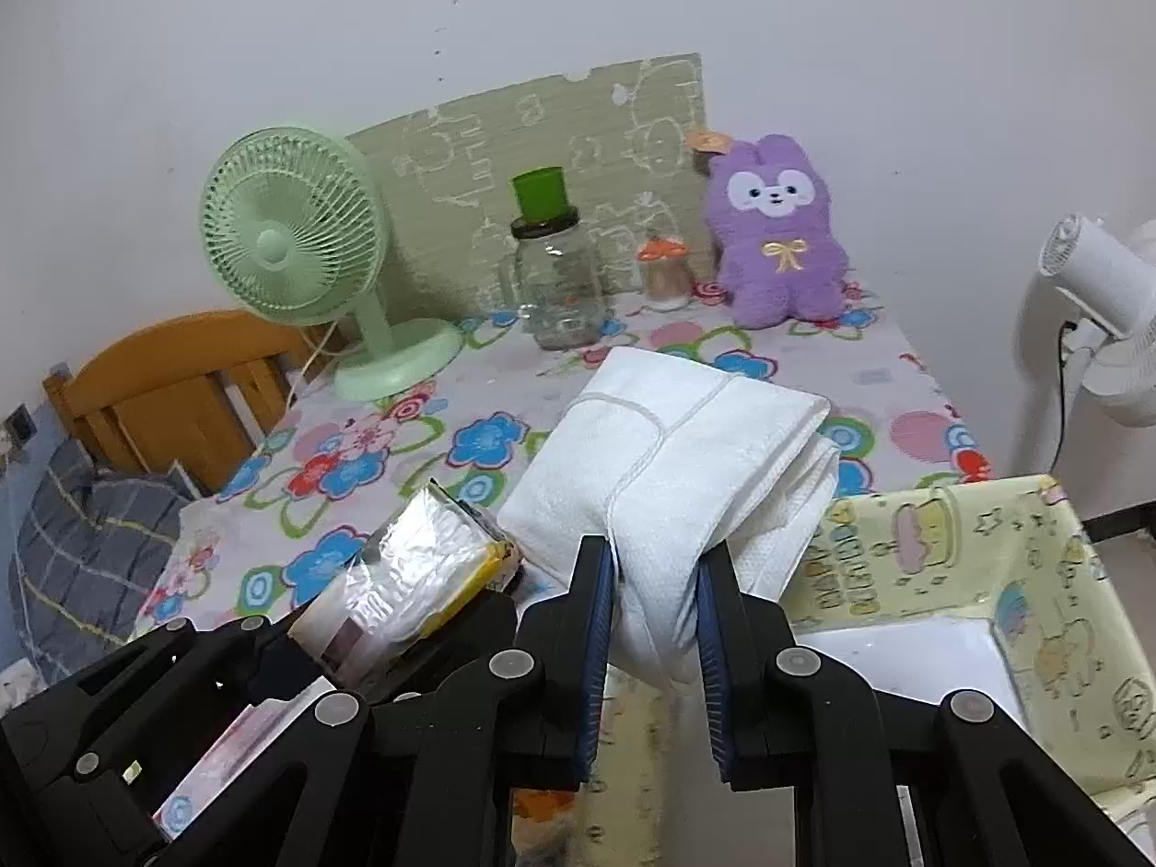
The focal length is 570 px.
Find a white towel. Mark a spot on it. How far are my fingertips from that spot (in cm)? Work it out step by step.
Where the fingertips would meet: at (655, 568), depth ≈ 12.9 cm
White towel: at (672, 455), depth ≈ 12.6 cm
Ahead = object depth - fingertip depth = 12.6 - 12.9 = -0.3 cm
Right of the fingertips ≈ 0.4 cm
Down from the fingertips ≈ -2.7 cm
Distance = √(ahead² + right² + down²) = √((-0.3)² + 0.4² + (-2.7)²) = 2.7 cm
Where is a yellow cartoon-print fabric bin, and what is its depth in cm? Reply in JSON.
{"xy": [1000, 551], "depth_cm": 22.5}
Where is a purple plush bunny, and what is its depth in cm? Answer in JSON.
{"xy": [785, 263], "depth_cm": 53.7}
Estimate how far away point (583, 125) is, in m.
0.596
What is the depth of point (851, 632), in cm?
25.8
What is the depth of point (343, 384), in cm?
60.5
